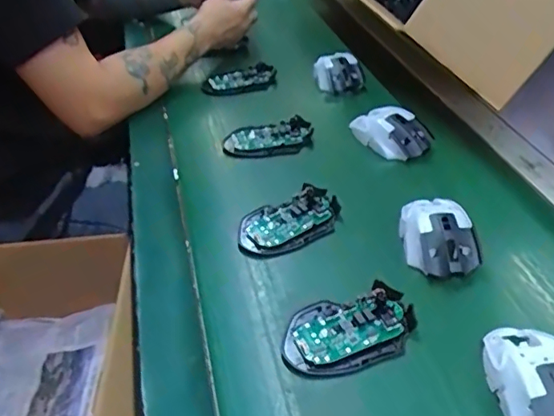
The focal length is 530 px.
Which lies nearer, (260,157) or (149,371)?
(149,371)

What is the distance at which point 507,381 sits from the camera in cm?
39.2

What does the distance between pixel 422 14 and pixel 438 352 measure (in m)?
0.417

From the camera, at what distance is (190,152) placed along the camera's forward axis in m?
0.682

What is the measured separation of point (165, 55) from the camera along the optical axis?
0.762 metres

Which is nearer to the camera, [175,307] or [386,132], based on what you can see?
[175,307]

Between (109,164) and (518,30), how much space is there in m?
0.681

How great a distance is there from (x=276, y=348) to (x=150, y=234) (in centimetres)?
19.7

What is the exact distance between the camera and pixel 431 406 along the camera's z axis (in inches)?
15.85

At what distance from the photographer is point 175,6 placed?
1077mm

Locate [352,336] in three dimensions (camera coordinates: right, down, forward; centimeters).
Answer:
(6.3, 10.8, 44.3)

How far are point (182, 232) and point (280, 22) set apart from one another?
2.029 ft

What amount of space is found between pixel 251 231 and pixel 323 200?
8.8 centimetres

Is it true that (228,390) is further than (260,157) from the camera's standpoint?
No

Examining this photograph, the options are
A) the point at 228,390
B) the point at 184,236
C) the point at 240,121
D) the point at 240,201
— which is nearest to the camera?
the point at 228,390

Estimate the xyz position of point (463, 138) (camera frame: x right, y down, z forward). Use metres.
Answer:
(0.244, -0.091, 0.687)

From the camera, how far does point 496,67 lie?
1.949ft

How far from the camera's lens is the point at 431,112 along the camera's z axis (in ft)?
2.490

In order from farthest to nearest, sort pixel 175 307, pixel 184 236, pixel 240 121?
pixel 240 121, pixel 184 236, pixel 175 307

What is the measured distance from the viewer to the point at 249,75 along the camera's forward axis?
822 millimetres

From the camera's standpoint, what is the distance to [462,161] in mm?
637

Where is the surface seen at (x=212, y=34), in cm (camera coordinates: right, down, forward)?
(-9.9, -26.4, 81.8)

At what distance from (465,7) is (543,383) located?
42.4cm
